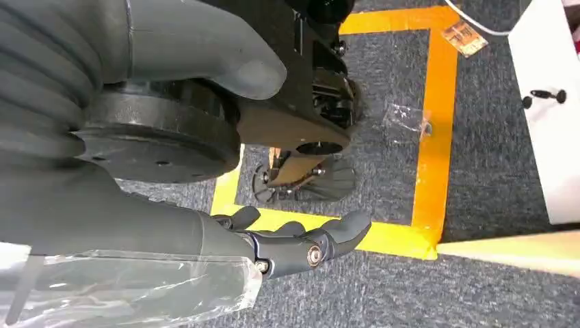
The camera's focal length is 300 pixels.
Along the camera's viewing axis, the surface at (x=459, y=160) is 0.607 metres out.
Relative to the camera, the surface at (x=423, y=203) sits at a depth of 0.608 metres.
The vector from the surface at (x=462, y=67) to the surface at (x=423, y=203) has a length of 0.315 metres.
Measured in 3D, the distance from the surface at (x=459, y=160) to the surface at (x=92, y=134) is 0.643 metres.
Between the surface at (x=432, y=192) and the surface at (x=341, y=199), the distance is 0.187 metres.
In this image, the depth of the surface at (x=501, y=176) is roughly 0.578 metres.
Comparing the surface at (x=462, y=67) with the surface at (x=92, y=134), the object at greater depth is the surface at (x=462, y=67).
